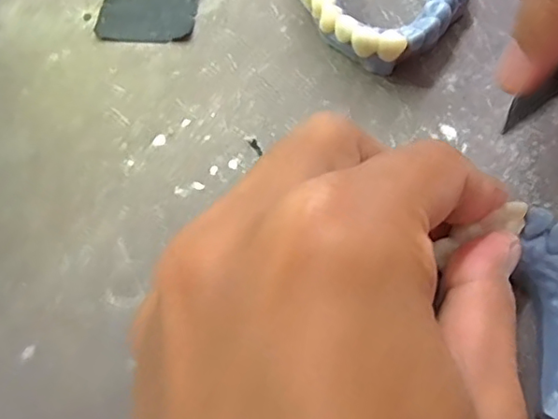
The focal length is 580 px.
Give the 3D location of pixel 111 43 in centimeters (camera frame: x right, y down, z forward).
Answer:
(-5.7, -5.8, 21.1)

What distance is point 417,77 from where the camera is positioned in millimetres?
198

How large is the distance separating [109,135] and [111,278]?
49 mm

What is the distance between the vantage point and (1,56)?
0.692 feet

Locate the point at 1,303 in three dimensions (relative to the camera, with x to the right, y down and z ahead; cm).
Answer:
(-7.7, 2.7, 17.7)

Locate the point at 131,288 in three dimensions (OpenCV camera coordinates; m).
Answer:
(-0.042, 0.023, 0.176)

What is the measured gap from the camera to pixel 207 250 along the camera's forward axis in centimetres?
10.1

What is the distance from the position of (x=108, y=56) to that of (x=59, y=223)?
0.062 m

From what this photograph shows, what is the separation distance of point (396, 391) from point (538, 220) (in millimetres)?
91

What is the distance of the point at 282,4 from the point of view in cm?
21.5

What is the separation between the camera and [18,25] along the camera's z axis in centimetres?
21.7

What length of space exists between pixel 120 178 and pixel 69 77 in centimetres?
4.4

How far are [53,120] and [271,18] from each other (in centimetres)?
8.2

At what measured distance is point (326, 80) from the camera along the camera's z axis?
0.656 ft

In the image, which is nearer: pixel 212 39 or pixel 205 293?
pixel 205 293

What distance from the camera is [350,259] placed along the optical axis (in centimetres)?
8.7

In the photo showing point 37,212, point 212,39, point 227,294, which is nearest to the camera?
point 227,294

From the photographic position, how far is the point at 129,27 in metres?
0.213

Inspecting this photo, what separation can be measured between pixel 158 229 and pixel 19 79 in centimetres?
7.4

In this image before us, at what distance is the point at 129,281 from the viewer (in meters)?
0.177

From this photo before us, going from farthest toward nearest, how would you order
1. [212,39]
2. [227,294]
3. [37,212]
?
[212,39], [37,212], [227,294]

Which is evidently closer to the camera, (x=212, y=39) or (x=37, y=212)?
(x=37, y=212)
